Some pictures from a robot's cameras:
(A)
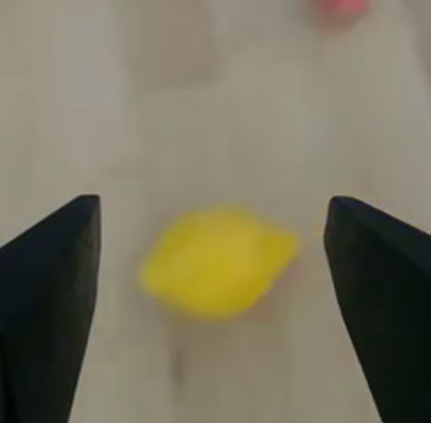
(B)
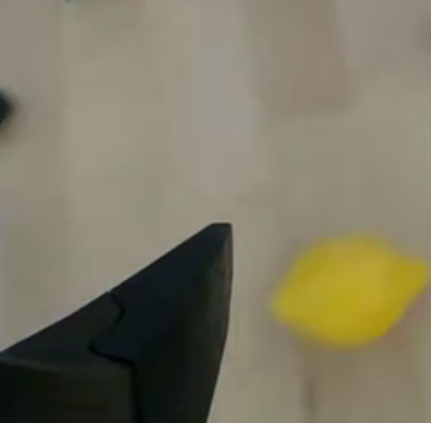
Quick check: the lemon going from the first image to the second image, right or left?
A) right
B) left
A
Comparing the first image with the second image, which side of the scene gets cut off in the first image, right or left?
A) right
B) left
B
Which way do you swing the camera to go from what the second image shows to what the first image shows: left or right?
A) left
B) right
B
